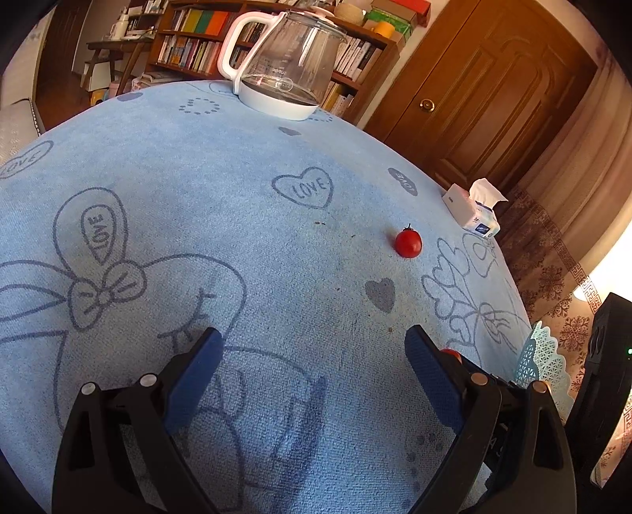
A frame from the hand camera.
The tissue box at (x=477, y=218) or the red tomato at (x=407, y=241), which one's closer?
the red tomato
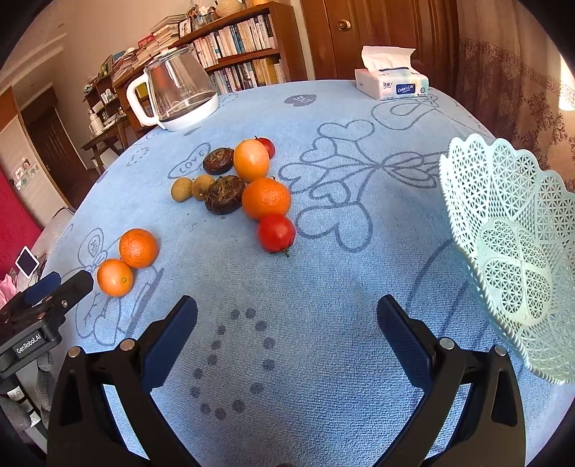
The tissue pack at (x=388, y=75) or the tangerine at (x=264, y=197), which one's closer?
the tangerine
